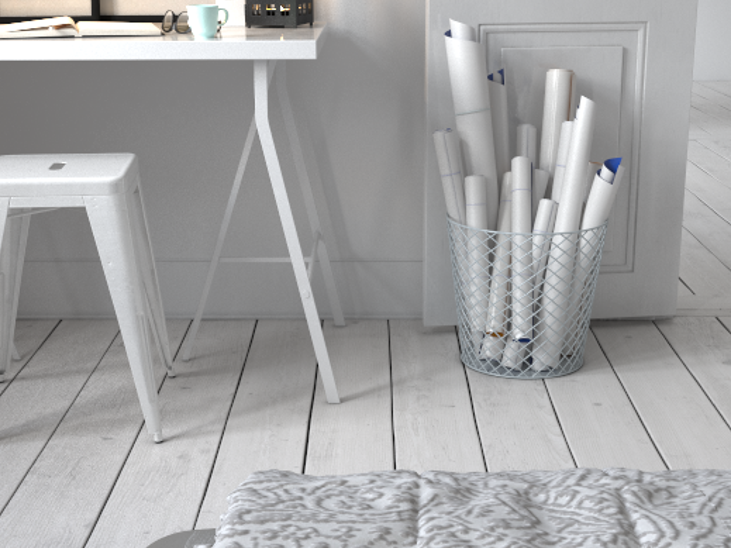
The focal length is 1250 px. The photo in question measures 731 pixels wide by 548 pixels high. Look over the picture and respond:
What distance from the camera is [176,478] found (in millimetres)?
2325

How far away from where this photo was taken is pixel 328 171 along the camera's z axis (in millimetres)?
3222

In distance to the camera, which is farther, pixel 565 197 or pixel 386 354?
pixel 386 354

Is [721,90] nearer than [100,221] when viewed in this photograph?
No

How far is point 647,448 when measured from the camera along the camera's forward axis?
2.47 meters

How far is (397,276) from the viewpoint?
3294 mm

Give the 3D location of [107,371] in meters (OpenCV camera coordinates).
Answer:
(-0.60, 0.23, 2.91)

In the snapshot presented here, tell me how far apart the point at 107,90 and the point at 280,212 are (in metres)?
0.82

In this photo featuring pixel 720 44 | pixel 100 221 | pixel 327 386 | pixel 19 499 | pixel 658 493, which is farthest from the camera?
pixel 720 44

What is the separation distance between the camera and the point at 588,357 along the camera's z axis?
3.01m

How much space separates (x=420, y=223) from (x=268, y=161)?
0.77 metres

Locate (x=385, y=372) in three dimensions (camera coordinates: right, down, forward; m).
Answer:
(0.05, 0.23, 2.90)

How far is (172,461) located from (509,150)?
114 centimetres

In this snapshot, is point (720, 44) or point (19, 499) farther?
point (720, 44)

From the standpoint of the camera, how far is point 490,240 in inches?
116

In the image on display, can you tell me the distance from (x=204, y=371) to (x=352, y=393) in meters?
0.38

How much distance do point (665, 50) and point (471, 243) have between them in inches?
29.2

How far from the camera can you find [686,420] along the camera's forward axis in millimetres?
2609

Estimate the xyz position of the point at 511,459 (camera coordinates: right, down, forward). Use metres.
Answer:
(0.28, 0.36, 2.41)

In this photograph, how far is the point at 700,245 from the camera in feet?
13.5

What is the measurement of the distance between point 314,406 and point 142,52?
82cm

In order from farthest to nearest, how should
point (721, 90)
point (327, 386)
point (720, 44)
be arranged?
1. point (720, 44)
2. point (721, 90)
3. point (327, 386)

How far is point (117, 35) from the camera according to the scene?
8.48ft
